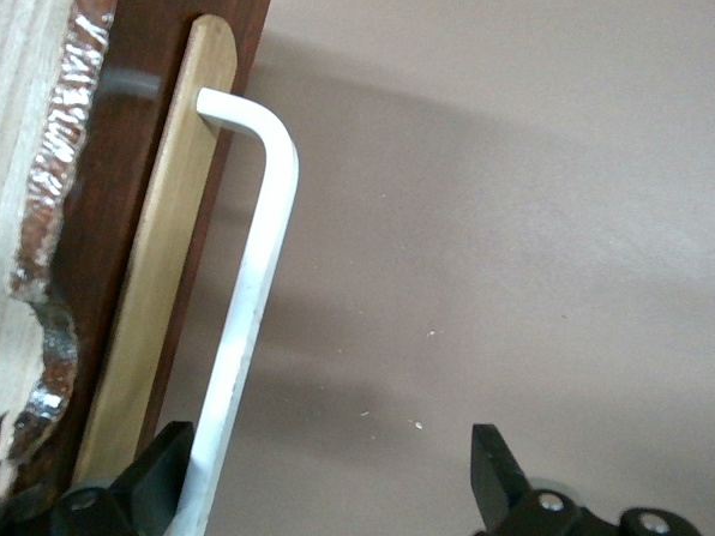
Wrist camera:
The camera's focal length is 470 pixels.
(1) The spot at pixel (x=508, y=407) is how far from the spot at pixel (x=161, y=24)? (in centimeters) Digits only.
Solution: 24.7
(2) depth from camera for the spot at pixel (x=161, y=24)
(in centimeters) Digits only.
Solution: 11.5
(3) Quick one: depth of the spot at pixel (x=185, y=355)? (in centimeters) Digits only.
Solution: 28.7
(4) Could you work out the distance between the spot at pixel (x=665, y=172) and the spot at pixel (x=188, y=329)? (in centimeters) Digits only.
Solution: 29.5
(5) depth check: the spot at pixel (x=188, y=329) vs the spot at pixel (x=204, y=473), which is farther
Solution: spot at pixel (x=188, y=329)
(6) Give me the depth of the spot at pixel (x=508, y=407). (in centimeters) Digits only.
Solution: 26.6
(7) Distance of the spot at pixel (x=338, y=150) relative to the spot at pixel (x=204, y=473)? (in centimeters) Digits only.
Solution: 19.8
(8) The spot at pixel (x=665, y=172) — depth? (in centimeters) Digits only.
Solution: 26.0
